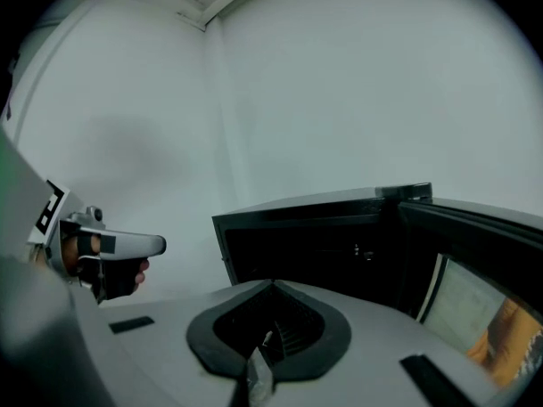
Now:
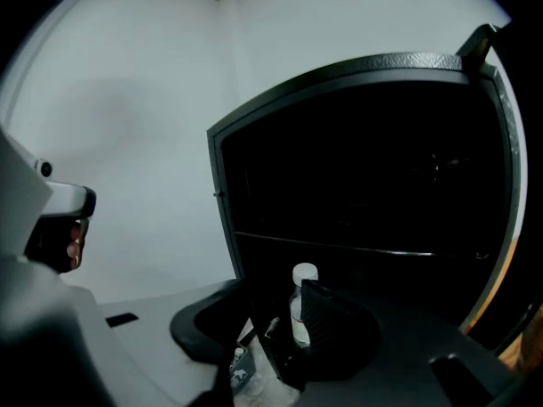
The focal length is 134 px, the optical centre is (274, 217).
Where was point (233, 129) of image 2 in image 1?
[232, 227]
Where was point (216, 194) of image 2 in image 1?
[223, 259]
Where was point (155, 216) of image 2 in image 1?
[165, 259]
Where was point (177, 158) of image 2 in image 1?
[178, 207]
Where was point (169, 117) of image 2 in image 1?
[167, 169]
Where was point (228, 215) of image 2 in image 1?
[233, 273]
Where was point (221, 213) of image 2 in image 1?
[228, 271]
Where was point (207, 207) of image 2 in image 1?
[206, 245]
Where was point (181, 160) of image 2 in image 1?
[182, 209]
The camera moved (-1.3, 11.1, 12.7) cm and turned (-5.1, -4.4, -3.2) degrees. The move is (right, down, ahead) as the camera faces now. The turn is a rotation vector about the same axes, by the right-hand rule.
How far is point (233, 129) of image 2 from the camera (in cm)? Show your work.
Same point in image 1: (232, 227)
Lens distortion: too large to triangulate
Depth by eye ≈ 15.7 cm
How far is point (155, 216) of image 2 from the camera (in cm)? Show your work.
Same point in image 1: (165, 259)
Lens distortion: too large to triangulate
Depth by eye ≈ 37.5 cm
